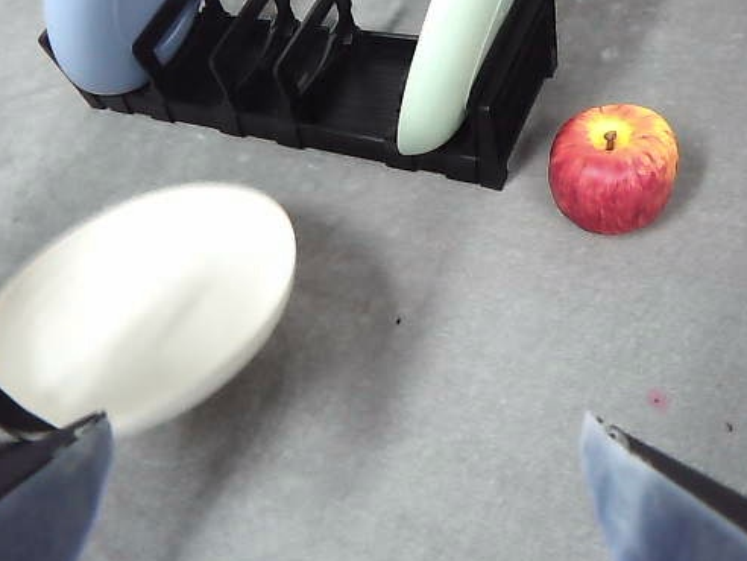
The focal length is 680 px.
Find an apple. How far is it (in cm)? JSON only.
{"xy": [615, 152], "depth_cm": 38.2}
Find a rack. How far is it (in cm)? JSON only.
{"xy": [318, 81], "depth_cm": 53.4}
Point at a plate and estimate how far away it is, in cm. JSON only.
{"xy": [135, 315], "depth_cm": 45.6}
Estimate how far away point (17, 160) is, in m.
0.62
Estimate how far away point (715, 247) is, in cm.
40.8
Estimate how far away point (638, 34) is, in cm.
50.1
